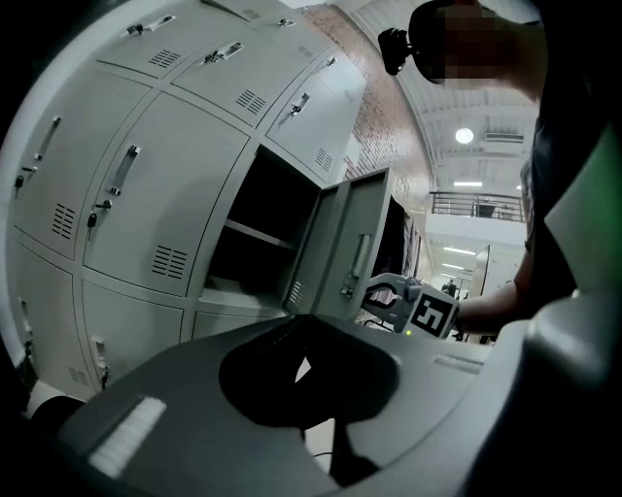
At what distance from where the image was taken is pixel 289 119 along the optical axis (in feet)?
1.143

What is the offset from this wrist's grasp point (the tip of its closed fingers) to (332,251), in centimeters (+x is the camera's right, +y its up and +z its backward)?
(4.2, 4.4, -22.9)

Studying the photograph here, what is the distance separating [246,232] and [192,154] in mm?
229

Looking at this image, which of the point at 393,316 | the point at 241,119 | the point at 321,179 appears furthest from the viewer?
the point at 321,179

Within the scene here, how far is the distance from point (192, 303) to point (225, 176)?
0.300 metres

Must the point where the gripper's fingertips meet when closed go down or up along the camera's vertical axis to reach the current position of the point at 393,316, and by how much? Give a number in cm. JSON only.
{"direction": "down", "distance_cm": 7.1}

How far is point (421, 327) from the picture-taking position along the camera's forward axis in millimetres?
169

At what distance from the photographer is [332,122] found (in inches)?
17.97

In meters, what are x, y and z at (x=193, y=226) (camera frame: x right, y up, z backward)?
(-0.247, 0.045, -0.259)

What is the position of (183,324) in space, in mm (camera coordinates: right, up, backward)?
(-301, -181, -255)

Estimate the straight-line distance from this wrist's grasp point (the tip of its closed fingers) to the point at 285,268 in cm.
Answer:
40.6

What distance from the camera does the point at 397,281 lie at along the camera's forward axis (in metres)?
0.246

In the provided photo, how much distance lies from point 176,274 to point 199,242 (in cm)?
8.7

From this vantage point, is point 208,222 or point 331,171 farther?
point 331,171

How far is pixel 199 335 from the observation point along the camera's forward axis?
28.0 centimetres

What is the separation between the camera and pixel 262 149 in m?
0.335

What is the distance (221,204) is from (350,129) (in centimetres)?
60.5

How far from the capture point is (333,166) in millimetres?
493

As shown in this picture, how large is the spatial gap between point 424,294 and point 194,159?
1.621 ft

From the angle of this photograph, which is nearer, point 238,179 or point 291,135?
point 238,179

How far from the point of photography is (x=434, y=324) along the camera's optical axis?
15.4 centimetres

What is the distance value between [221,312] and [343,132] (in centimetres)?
74.9

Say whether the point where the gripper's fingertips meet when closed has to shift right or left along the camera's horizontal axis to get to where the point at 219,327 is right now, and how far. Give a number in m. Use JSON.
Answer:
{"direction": "left", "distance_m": 0.244}

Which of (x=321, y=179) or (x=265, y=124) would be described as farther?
(x=321, y=179)

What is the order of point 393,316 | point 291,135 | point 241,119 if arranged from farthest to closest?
point 291,135 > point 241,119 > point 393,316

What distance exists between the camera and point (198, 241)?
0.269 meters

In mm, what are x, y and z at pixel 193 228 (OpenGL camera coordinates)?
(-247, 41, -260)
